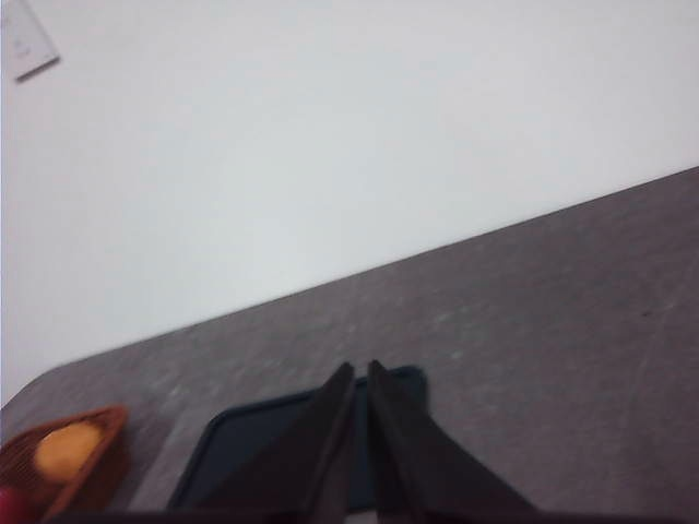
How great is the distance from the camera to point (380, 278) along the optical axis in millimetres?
756

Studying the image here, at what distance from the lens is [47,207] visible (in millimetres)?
827

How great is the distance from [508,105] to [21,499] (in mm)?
741

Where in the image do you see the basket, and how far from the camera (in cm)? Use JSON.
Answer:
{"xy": [99, 463], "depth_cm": 52.4}

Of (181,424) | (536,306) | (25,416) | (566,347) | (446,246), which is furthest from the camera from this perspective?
(25,416)

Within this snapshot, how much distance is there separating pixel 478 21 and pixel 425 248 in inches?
12.87

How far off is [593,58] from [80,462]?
78.3cm

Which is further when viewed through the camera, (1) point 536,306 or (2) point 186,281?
(2) point 186,281

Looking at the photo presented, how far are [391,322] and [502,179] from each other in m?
0.275

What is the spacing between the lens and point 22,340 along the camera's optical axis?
958mm

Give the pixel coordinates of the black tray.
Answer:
(250, 452)

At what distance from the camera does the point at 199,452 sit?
53.9cm

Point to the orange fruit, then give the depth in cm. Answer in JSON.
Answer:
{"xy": [69, 448], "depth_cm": 54.1}

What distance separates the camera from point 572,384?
0.431 meters

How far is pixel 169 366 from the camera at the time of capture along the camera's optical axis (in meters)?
0.775

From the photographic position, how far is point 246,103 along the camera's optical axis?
0.718 m

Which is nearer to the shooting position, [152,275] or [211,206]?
[211,206]

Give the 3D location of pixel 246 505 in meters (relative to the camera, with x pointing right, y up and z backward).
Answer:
(-0.015, -0.033, -0.066)

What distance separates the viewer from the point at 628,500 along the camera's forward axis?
327 millimetres

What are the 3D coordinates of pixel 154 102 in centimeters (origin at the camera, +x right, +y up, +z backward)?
(-30.2, 23.5, -73.3)
